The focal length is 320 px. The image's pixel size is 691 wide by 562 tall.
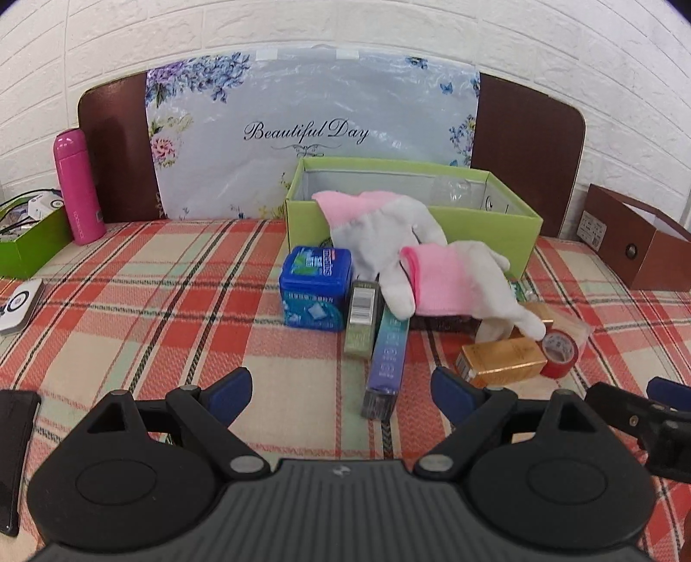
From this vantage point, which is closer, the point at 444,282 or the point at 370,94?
the point at 444,282

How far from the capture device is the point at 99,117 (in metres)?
0.356

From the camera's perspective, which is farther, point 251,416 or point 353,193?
point 353,193

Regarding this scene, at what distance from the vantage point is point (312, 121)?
38.7cm

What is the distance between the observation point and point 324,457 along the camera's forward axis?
0.189 metres

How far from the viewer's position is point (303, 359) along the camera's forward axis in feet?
0.837

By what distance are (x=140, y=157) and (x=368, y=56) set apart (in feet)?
1.215

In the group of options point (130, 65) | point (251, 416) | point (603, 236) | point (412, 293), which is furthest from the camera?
point (603, 236)

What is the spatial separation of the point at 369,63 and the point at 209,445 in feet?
1.431

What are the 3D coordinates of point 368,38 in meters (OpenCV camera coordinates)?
(0.037, -0.344, 0.334)

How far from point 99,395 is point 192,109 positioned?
37.9 centimetres

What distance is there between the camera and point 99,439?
0.055 m

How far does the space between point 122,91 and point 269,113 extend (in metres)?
0.254

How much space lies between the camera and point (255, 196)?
45.3cm

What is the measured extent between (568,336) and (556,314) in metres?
0.054

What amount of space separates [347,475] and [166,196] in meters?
0.514

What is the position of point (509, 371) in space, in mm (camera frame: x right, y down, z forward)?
(136, 64, 228)

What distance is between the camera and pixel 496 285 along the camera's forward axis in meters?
0.234

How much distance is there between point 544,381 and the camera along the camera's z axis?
24.0 centimetres

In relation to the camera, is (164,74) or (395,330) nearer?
(395,330)

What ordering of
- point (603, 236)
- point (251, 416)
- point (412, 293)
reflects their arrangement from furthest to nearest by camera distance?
point (603, 236) > point (412, 293) > point (251, 416)

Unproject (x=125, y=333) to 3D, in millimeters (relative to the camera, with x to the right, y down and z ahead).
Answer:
(-209, 40, 259)

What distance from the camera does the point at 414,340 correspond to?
0.276m
